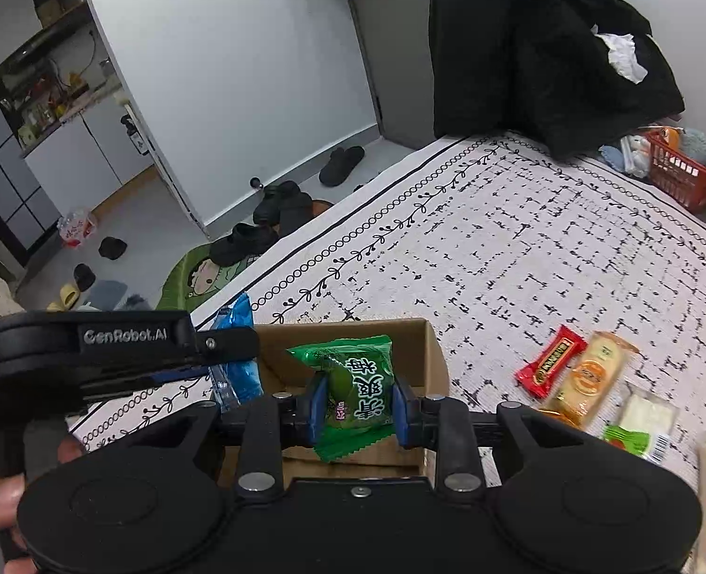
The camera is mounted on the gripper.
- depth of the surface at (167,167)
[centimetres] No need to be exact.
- ~112 cm
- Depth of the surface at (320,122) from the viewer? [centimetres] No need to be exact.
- ~138 cm
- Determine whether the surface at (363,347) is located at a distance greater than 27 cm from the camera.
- Nope
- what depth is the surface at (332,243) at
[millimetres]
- ~436 mm
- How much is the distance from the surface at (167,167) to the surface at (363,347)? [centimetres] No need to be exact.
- ~130 cm
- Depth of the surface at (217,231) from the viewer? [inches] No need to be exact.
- ~53 in
